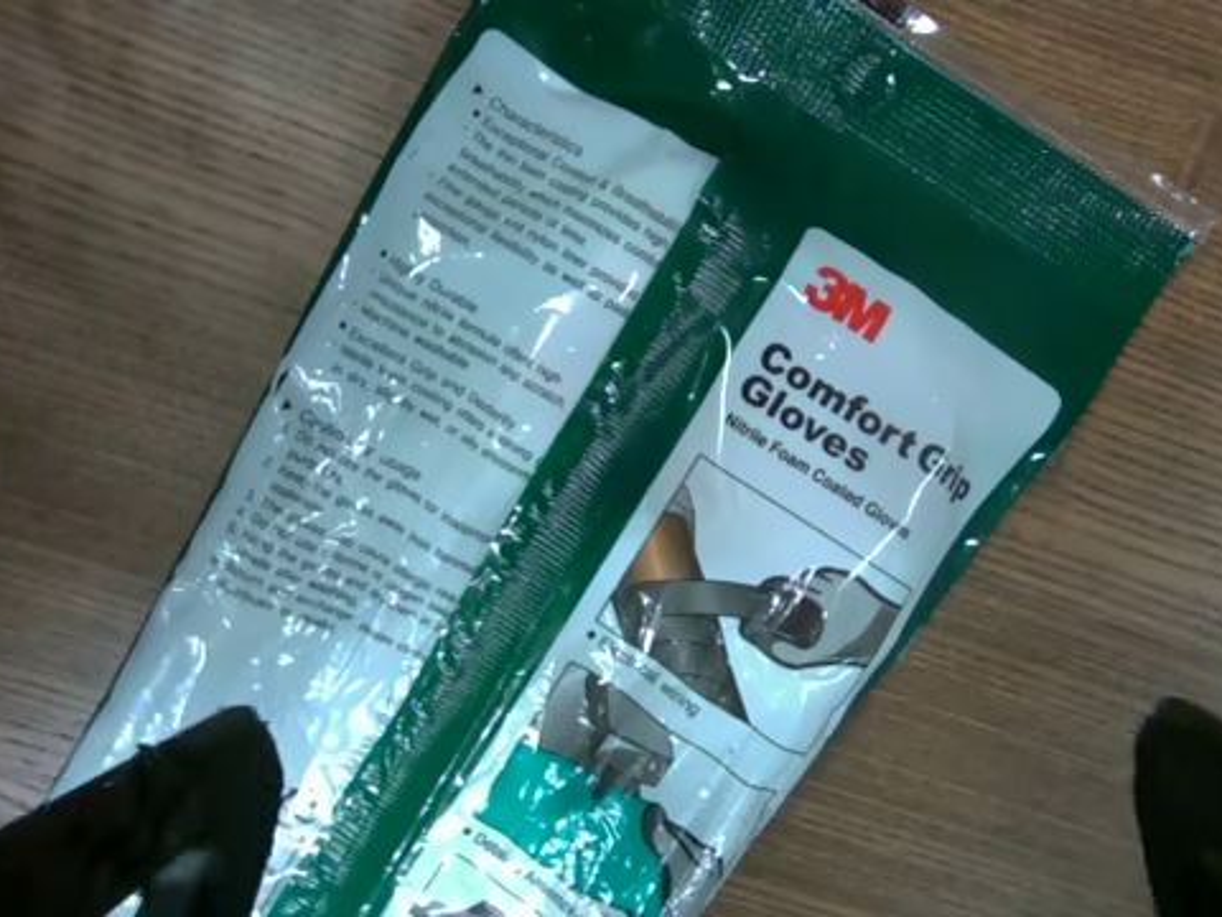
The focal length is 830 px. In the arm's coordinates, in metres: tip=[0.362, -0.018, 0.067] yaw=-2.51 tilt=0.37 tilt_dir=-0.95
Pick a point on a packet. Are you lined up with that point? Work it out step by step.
Packet: pixel (737, 294)
Where the gripper would land: (700, 612)
Gap right in the picture: about 0.006 m
Gap up in the picture: about 0.060 m
Picture right, in the arm's axes = (cos(yaw), sin(yaw)) = (cos(-2.51), sin(-2.51)) = (-0.807, -0.590)
Picture up, in the arm's axes = (-sin(yaw), cos(yaw)) = (0.590, -0.807)
Move = gap right * picture right + gap up * picture up = 0.006 * (-0.807, -0.590) + 0.060 * (0.590, -0.807) = (0.031, -0.052) m
New position = tip + move = (0.362, -0.018) + (0.031, -0.052) = (0.393, -0.070) m
Distance to move = sqrt(0.031^2 + (-0.052)^2) = 0.061 m
Lined up (within 0.02 m)? 0.061 >= 0.02, so no
